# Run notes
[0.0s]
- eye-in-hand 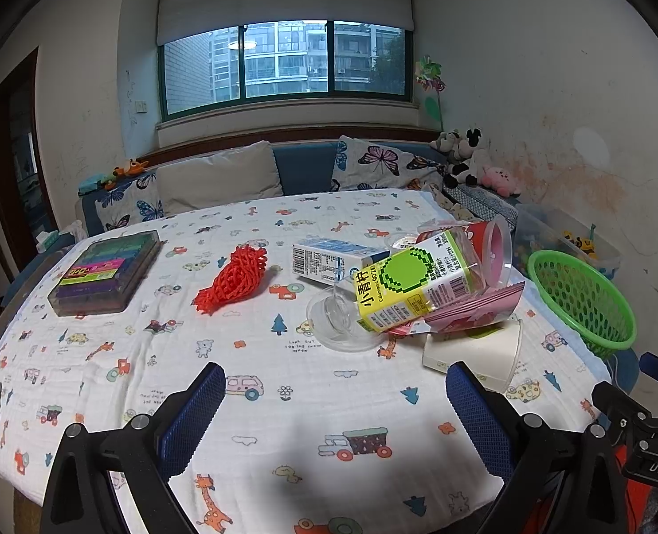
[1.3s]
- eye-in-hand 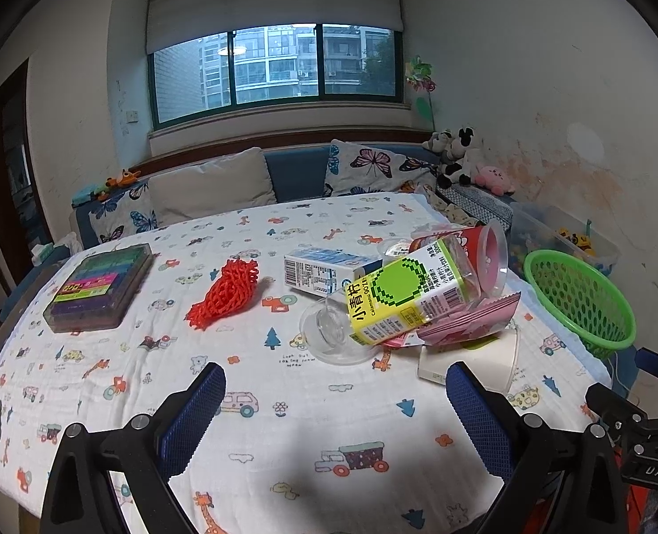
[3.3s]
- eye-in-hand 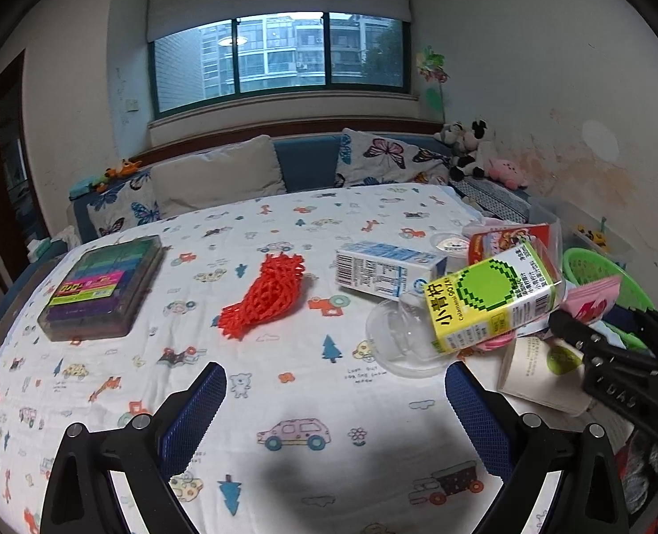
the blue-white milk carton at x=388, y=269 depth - 0.260 meters
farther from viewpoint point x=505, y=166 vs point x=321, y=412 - Point x=505, y=166
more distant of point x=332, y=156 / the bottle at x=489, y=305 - Point x=332, y=156
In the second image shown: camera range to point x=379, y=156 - 1.278 meters
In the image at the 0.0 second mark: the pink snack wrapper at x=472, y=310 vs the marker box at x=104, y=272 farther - The marker box
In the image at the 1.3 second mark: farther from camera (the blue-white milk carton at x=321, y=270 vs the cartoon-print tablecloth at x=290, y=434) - The blue-white milk carton
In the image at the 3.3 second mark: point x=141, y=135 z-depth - 1.385 meters
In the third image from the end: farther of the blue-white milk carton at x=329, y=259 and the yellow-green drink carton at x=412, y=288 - The blue-white milk carton
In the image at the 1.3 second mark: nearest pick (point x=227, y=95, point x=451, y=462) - Point x=451, y=462
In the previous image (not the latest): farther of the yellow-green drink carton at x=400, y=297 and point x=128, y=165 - Point x=128, y=165
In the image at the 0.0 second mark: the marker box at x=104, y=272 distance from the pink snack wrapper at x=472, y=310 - 0.490 meters
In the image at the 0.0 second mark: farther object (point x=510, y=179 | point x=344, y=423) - Point x=510, y=179
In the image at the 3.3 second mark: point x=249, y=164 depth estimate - 1.097 meters
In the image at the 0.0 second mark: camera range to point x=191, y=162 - 1.104 meters
